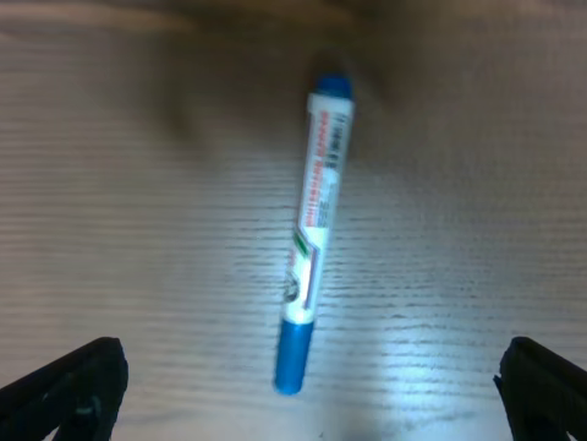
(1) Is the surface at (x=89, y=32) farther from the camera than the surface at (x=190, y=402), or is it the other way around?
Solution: the surface at (x=190, y=402)
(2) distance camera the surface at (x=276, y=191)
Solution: 6.7 inches
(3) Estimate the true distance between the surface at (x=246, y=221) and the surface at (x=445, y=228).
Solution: 3.4 inches
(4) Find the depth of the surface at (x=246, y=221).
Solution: 6.9 inches
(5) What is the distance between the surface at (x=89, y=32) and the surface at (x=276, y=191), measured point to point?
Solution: 3.8 inches
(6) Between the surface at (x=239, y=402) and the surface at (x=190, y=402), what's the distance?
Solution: 1.0 inches
